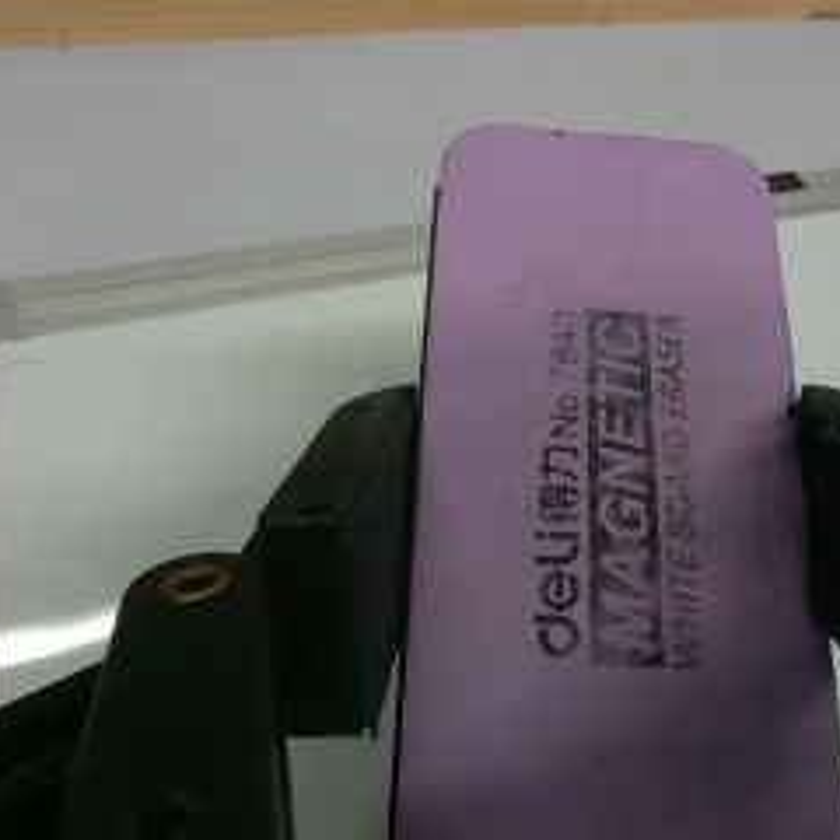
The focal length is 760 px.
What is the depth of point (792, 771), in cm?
7.6
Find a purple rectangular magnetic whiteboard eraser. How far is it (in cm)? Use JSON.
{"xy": [621, 712], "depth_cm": 7.6}
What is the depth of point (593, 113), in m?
0.28
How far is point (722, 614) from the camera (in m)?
0.08
